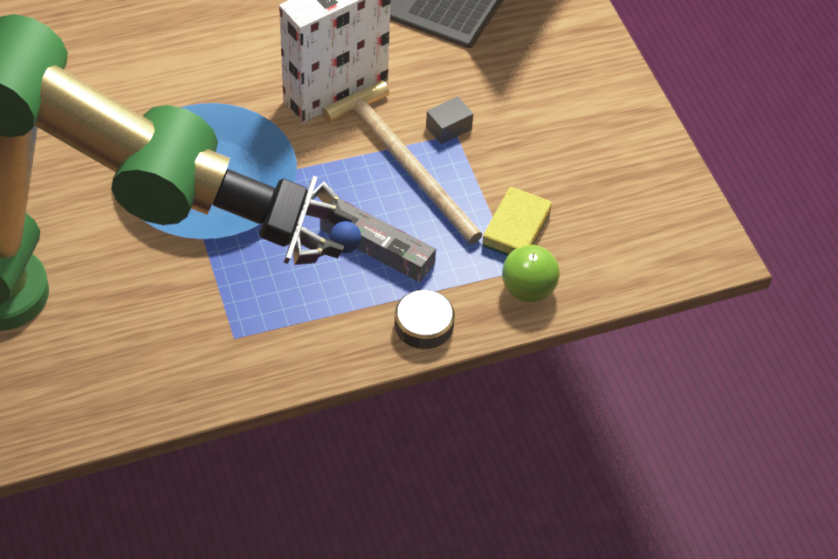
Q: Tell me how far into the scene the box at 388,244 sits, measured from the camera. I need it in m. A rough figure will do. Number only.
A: 2.5
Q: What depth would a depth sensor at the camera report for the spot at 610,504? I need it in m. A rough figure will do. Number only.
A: 3.2
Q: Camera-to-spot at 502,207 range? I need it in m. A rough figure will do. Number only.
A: 2.5
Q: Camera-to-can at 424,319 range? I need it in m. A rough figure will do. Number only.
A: 2.4
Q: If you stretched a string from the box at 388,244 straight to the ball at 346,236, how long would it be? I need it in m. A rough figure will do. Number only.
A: 0.4
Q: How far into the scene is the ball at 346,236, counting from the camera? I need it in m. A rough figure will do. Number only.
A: 2.1
